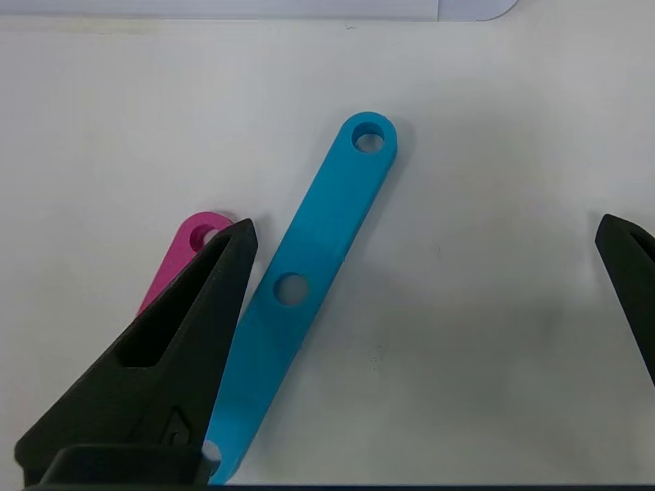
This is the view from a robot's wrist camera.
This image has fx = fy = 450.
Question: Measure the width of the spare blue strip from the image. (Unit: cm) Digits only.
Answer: 1.9

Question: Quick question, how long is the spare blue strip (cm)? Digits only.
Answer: 10.6

